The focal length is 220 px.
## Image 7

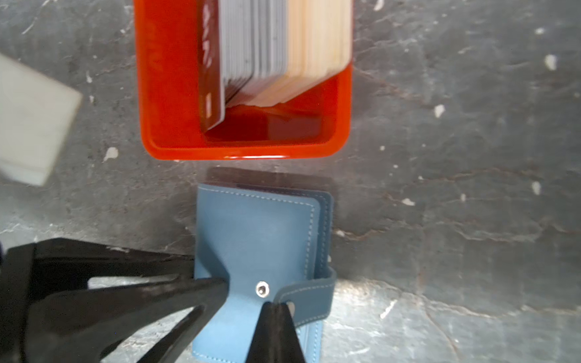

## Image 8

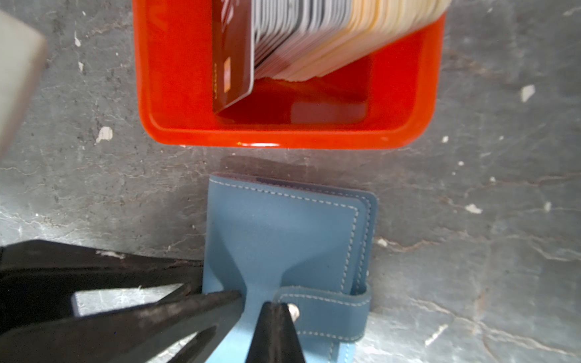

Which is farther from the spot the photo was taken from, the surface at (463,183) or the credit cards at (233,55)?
surface at (463,183)
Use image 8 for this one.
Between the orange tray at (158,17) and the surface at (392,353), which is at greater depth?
surface at (392,353)
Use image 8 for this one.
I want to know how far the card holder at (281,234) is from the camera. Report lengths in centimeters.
10.0
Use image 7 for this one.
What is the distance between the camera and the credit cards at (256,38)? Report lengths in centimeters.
8.9
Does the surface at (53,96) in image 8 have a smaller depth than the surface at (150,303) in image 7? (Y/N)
N.
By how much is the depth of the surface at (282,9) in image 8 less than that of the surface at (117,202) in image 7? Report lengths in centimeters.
8.8
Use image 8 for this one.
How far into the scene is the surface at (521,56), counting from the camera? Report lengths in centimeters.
9.7
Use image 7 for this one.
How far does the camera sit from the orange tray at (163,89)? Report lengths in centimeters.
11.0
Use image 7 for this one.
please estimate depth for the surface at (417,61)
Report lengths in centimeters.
12.4
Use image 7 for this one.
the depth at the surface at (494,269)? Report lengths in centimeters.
12.6
